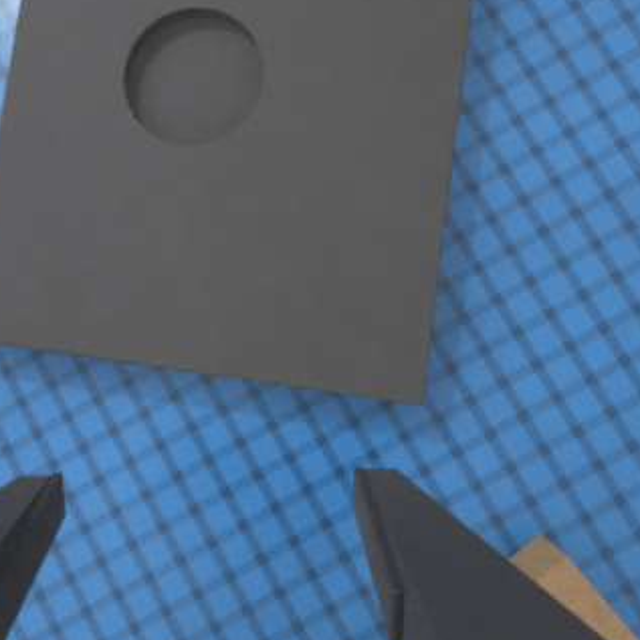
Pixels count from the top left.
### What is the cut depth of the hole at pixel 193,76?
0.6 centimeters.

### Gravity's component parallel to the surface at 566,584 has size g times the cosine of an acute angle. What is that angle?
72 degrees.

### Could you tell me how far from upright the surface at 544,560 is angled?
1 degree.

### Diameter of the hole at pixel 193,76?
4.4 centimeters.

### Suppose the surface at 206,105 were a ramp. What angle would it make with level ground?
0 degrees.

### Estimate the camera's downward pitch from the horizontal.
86 degrees.

